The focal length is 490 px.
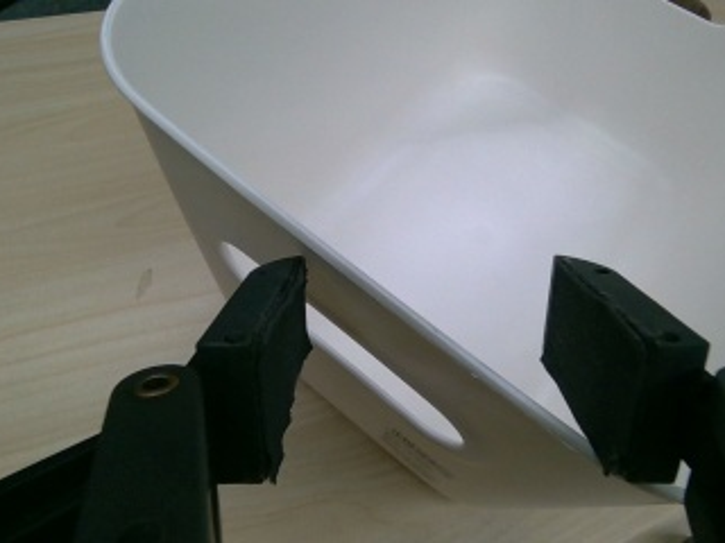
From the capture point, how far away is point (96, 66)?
1.037 ft

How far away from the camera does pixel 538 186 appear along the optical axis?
0.28 m

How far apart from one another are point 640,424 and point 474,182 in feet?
0.74

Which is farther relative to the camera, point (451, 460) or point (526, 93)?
point (526, 93)

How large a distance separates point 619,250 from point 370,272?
14.0cm

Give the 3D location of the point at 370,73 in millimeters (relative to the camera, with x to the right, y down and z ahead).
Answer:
(4, -103, 256)

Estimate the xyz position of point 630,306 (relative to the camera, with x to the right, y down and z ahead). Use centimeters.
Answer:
(4.4, 0.6, 7.8)

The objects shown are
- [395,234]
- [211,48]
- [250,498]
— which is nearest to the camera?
[211,48]

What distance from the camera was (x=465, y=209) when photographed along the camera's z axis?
27.3 cm

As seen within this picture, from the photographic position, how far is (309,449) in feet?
0.70

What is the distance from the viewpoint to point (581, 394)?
87 millimetres

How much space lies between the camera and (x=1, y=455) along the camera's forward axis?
208 mm

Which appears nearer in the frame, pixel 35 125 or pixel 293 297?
pixel 293 297

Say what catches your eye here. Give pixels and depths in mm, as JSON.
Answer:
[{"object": "tub", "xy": [497, 148], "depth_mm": 294}]

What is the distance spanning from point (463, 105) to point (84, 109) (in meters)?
0.23

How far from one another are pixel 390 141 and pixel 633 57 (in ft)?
0.50

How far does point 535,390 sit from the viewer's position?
0.23 meters

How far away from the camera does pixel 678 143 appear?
281 millimetres
